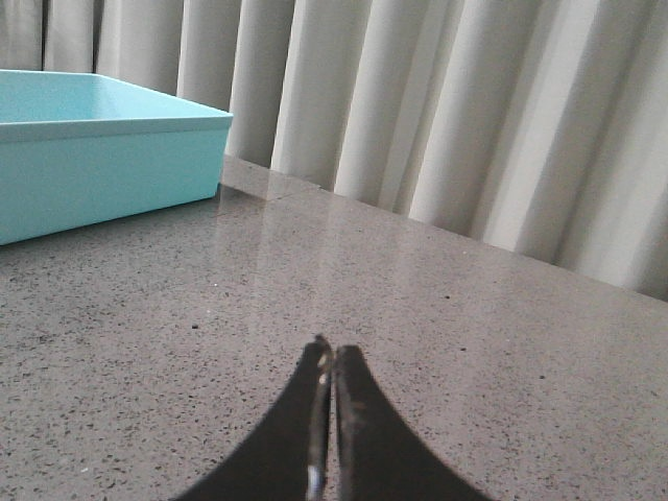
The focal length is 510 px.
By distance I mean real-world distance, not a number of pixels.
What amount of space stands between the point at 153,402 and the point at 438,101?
20.39 inches

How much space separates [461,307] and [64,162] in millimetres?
364

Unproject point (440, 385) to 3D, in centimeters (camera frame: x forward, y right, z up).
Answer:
(34.9, 7.0, -9.9)

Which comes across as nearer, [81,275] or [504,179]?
[81,275]

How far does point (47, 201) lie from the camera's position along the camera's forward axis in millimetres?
427

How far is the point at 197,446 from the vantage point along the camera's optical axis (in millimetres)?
261

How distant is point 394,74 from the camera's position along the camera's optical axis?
0.681m

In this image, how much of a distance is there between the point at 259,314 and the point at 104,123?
8.56 inches

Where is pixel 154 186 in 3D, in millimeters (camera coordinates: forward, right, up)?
(524, -187, 54)

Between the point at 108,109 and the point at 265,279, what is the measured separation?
0.383 meters

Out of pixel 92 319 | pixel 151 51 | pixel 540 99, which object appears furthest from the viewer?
pixel 151 51

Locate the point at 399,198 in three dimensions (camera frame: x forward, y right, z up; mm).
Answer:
(742, 89, 59)

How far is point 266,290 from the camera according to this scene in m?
0.429

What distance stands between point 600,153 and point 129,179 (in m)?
0.534

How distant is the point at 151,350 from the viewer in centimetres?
32.5

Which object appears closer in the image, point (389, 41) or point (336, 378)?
point (336, 378)

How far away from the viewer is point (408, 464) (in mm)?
68

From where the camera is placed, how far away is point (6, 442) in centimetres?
24.1

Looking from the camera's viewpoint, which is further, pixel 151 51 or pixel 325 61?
pixel 151 51

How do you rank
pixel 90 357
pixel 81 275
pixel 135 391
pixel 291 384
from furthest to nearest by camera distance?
pixel 81 275 > pixel 90 357 > pixel 135 391 > pixel 291 384

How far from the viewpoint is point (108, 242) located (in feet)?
1.492

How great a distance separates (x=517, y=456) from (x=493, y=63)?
48.0 centimetres

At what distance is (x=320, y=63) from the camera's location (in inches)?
28.55
